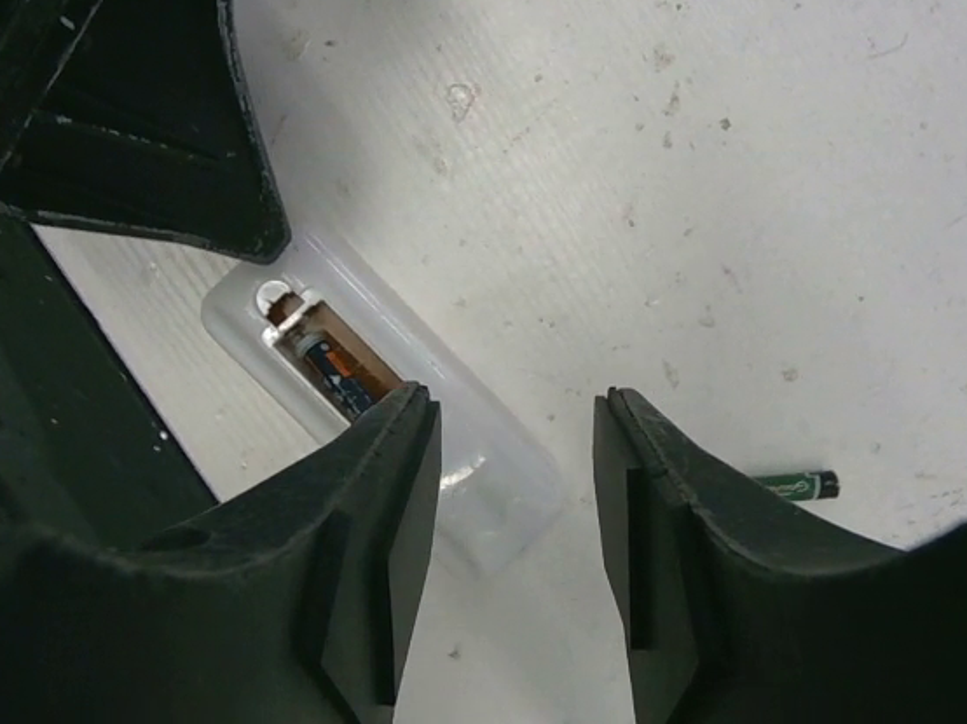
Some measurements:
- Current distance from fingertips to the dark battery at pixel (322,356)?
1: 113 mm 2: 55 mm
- 1: 113 mm
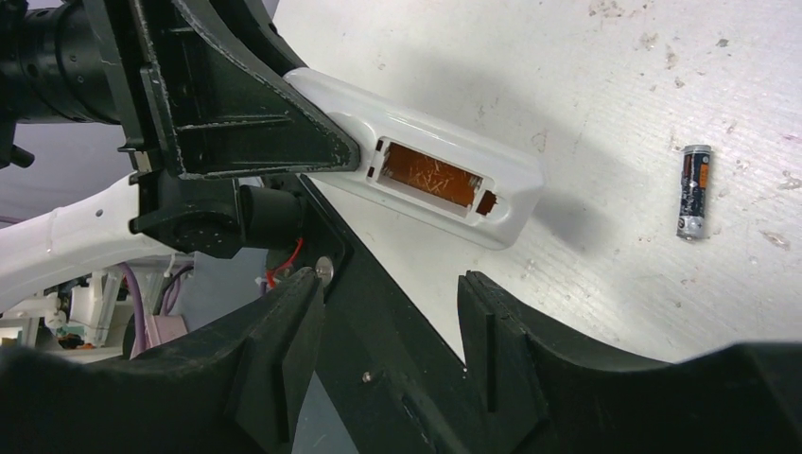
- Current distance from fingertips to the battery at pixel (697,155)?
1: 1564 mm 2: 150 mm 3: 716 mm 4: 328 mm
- 2: 150 mm
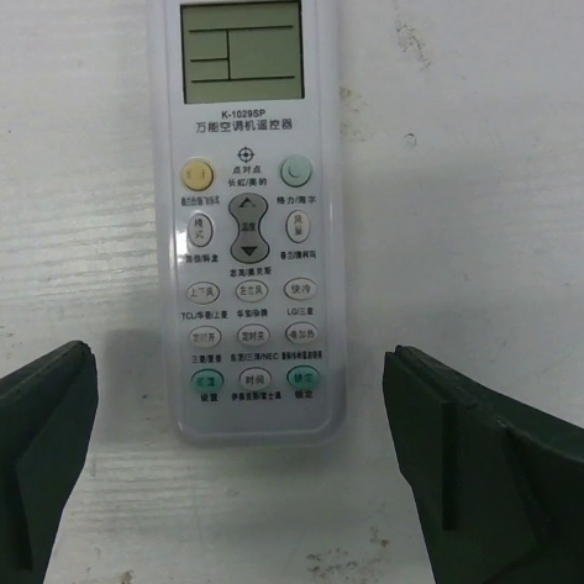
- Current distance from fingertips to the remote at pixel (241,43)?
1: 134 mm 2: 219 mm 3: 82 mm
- 3: 82 mm
